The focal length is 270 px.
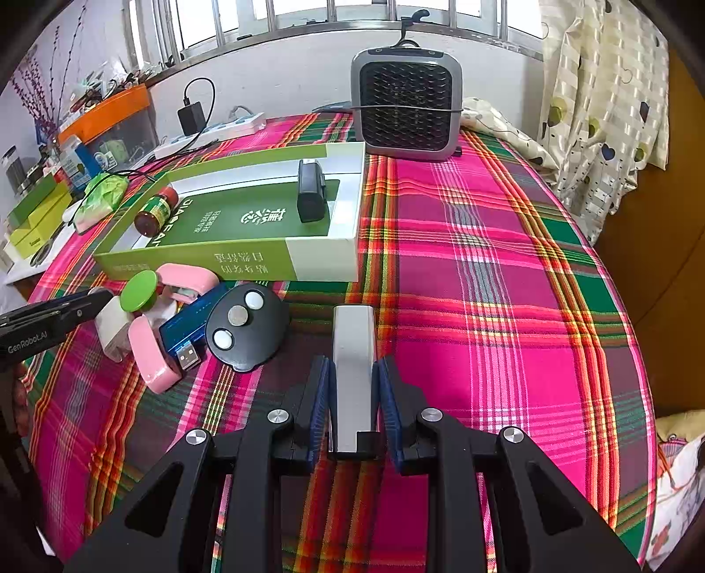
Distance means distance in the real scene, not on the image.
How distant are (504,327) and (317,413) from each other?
113mm

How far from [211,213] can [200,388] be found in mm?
174

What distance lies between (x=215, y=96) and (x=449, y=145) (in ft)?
2.051

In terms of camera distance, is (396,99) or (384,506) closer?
(384,506)

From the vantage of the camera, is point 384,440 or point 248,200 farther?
point 248,200

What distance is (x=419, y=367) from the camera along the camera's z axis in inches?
4.98

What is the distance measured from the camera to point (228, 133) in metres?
0.396

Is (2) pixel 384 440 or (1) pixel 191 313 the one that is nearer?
(2) pixel 384 440

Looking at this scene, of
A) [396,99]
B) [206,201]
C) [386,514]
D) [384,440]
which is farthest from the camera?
[206,201]

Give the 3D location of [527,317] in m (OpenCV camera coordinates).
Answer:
(0.107, 0.013, 0.138)

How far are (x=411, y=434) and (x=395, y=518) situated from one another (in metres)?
0.052

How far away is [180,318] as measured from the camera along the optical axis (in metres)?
0.138

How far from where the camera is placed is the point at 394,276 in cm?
16.4

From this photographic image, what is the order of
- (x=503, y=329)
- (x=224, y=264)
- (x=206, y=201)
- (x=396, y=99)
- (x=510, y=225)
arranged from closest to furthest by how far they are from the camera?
(x=503, y=329) < (x=224, y=264) < (x=510, y=225) < (x=396, y=99) < (x=206, y=201)

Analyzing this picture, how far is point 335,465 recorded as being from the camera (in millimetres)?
100

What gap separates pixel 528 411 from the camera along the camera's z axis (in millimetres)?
105

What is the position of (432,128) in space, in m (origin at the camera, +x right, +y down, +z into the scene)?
(0.084, -0.172, 0.231)

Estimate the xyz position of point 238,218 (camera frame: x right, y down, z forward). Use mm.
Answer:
(-98, -67, 216)

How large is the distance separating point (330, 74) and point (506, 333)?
648 mm

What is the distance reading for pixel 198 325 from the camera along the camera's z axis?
136mm

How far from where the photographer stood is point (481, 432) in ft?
0.236

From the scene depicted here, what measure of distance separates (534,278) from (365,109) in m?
0.227

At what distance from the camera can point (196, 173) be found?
0.820ft
